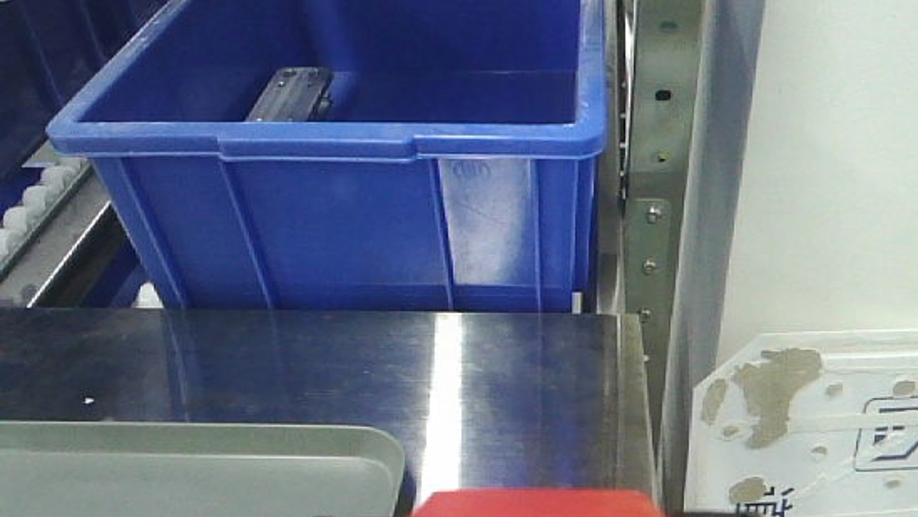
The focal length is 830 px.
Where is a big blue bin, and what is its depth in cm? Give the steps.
Location: (437, 191)
Edge pixels: (54, 142), (602, 142)
Size in the image = 602 - 54 = 548 px
Actual size ~ 33.9 cm
Distance from the camera = focal length * actual size / size in the image = 830 * 33.9 / 548 = 51.3 cm
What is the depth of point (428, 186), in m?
0.534
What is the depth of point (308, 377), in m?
0.529
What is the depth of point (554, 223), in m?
0.554
